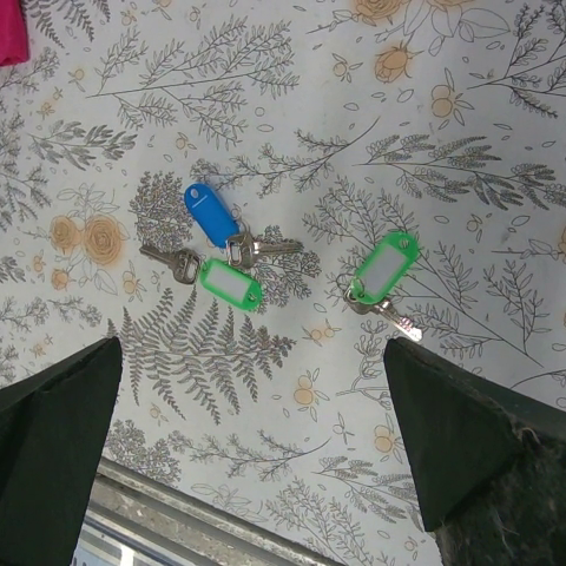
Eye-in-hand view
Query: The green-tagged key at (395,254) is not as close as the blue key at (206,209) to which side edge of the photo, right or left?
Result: left
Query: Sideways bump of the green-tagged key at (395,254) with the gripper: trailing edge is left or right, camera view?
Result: left
